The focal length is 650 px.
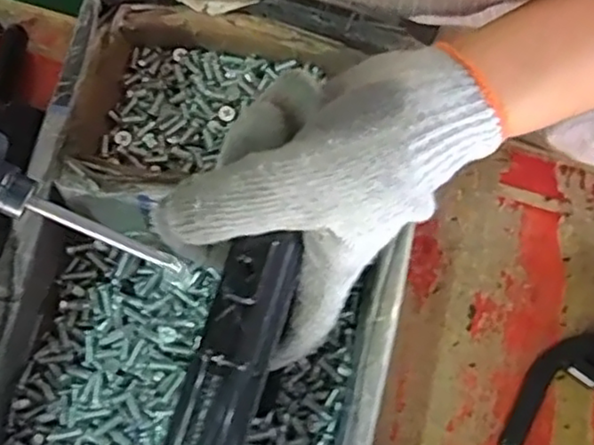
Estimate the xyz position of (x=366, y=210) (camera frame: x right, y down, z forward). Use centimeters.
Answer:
(2.7, -0.5, 24.7)

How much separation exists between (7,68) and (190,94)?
0.10 metres

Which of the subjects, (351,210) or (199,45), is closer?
(351,210)

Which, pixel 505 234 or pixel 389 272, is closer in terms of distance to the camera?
pixel 389 272

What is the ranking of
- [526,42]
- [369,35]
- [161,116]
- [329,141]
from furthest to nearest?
[161,116] → [369,35] → [526,42] → [329,141]

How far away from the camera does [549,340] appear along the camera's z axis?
0.33 meters

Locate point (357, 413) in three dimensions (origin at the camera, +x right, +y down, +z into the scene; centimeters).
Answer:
(2.5, 7.6, 27.1)

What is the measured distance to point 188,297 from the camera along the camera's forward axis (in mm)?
328

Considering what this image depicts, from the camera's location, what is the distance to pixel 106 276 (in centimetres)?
33.8

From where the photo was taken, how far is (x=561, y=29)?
0.28m

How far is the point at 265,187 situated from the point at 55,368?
6.47 inches

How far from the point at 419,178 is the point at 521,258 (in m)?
0.12

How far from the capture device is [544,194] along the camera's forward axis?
0.35 meters

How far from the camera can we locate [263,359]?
0.26 m

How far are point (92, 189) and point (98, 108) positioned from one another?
5.8cm

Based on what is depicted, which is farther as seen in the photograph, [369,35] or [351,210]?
[369,35]

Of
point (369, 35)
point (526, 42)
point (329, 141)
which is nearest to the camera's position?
point (329, 141)

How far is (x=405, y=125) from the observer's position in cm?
24.4

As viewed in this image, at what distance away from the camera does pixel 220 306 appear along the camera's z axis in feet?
0.84

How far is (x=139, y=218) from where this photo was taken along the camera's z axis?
1.066ft

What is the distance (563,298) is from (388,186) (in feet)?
0.48

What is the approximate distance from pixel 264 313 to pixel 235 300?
0.01 meters

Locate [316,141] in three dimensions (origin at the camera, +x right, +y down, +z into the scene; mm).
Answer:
(7, -31, 240)
